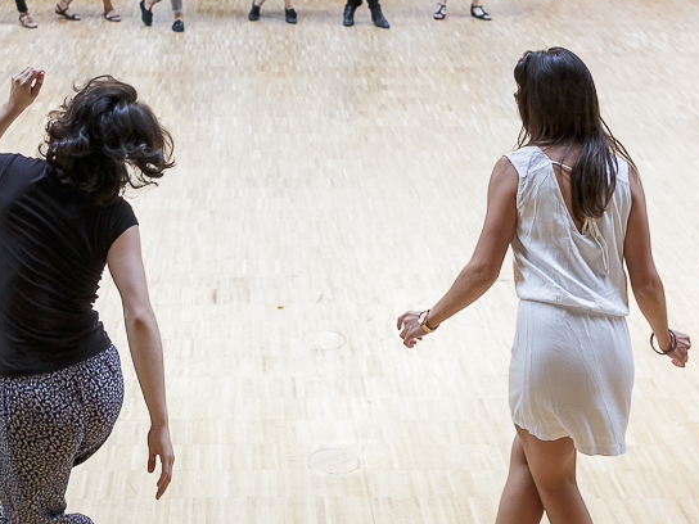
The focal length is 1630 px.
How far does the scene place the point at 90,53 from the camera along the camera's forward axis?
11914 mm

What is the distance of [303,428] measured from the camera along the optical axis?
549cm

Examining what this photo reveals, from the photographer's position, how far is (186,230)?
769 centimetres

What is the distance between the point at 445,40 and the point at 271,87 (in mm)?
2207

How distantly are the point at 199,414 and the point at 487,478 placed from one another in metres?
1.07

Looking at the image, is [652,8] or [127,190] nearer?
[127,190]

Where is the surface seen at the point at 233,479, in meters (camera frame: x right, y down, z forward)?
(-0.36, 0.67, 5.09)

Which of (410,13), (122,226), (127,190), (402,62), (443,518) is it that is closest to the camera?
(122,226)

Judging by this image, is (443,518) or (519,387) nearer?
(519,387)

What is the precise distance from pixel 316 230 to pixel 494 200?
155 inches

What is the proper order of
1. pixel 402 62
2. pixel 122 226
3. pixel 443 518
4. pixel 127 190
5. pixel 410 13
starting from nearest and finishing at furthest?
pixel 122 226 → pixel 443 518 → pixel 127 190 → pixel 402 62 → pixel 410 13

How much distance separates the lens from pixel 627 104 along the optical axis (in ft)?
33.9

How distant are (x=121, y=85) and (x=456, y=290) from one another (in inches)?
36.6

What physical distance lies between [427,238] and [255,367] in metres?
1.77

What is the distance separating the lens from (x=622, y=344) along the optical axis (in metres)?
3.81

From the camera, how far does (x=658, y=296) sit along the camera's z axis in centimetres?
393

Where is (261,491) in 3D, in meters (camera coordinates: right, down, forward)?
(-0.27, 0.69, 5.01)

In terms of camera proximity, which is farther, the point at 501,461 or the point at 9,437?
the point at 501,461

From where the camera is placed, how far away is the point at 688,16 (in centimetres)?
1360

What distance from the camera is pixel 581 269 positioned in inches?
148

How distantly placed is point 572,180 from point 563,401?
0.50 metres

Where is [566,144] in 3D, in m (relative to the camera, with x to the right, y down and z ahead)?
(0.51, -0.27, 3.81)

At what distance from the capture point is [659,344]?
404 cm
